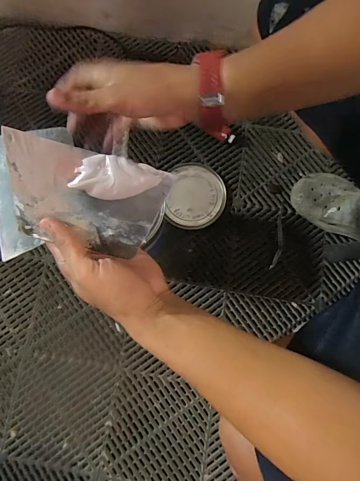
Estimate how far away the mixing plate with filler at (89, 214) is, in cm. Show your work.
Endpoints: (1, 136), (172, 184)
Real span ≈ 16.1 cm
Apparent span = sqrt((172 - 1)^2 + (184 - 136)^2) = 178 px
Focal length ≈ 330 px
Depth = focal length * real span / apparent span = 330 * 16.1 / 178 = 29.8 cm
